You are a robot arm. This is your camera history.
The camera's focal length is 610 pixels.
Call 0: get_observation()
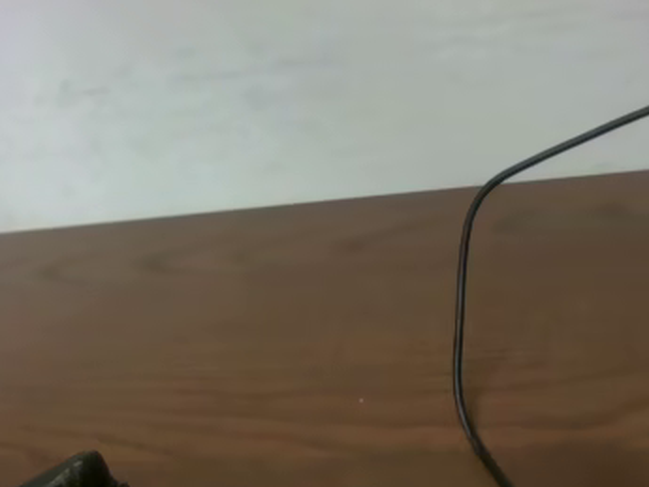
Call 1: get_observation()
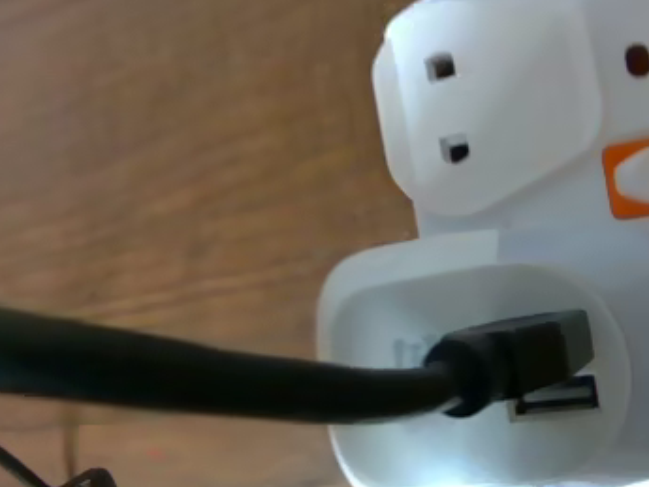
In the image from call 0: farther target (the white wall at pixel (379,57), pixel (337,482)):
the white wall at pixel (379,57)
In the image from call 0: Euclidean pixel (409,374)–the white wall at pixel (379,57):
0.323 metres
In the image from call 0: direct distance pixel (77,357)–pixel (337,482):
0.257 metres
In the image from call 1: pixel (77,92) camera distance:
0.229 metres
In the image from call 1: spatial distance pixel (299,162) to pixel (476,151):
0.068 metres
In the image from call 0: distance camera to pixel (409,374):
0.369 metres
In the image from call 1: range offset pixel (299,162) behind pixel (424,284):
0.082 metres
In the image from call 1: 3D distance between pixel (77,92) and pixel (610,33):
0.180 metres
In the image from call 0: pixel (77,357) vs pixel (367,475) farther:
pixel (77,357)
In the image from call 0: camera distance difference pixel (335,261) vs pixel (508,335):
0.141 metres
